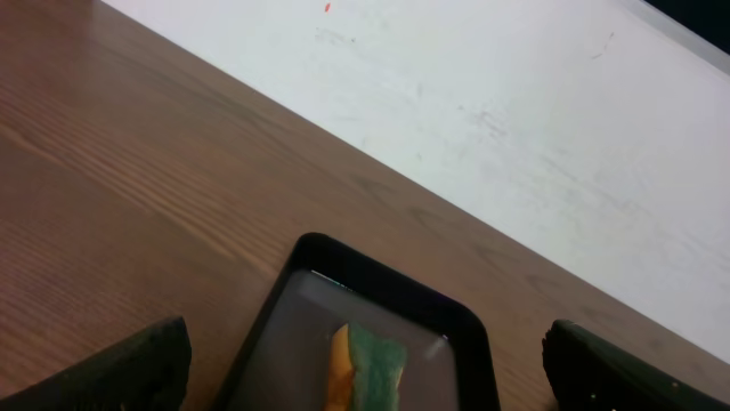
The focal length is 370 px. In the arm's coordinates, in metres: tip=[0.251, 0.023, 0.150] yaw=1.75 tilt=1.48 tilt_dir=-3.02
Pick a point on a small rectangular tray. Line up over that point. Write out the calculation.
Small rectangular tray: at (335, 289)
Going straight down, the gripper lands: below the image
Offset right in the image ~ 0.055 m
Offset up in the image ~ 0.184 m
Image right, in the arm's axes = (cos(yaw), sin(yaw)) = (cos(1.75), sin(1.75)) = (-0.178, 0.984)
Image up, in the arm's axes = (-sin(yaw), cos(yaw)) = (-0.984, -0.178)
Move = offset right * image right + offset up * image up = 0.055 * (-0.178, 0.984) + 0.184 * (-0.984, -0.178) = (-0.191, 0.021) m
Target = tip + move = (0.251, 0.023) + (-0.191, 0.021) = (0.060, 0.044) m
Distance to move = sqrt((-0.191)**2 + 0.021**2) = 0.192 m
Lined up before moving (within 0.02 m)? 0.192 >= 0.02, so no
